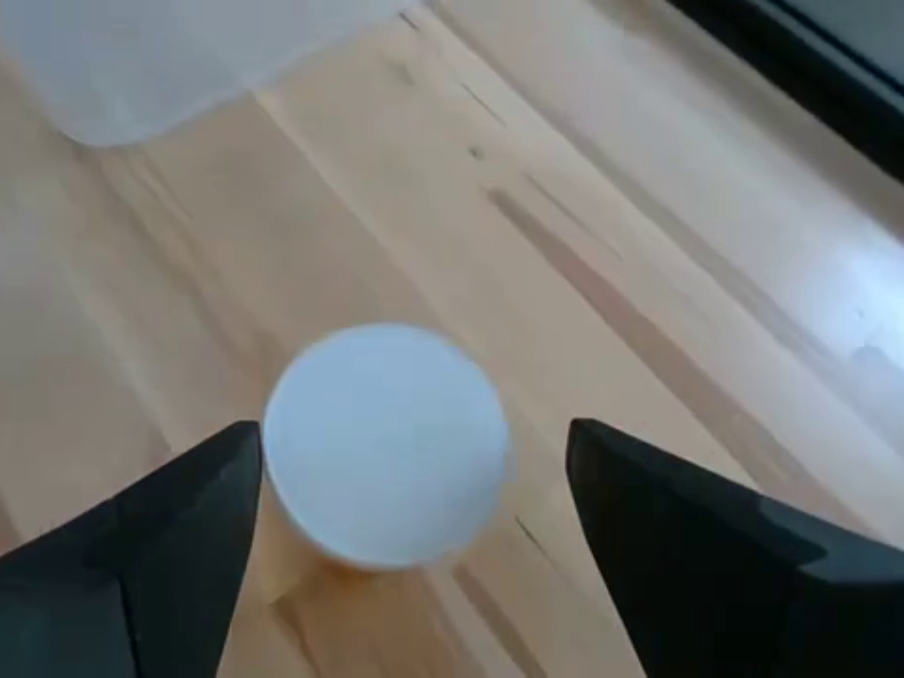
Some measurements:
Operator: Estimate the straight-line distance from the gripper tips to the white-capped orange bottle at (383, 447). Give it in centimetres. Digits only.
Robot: 0.8
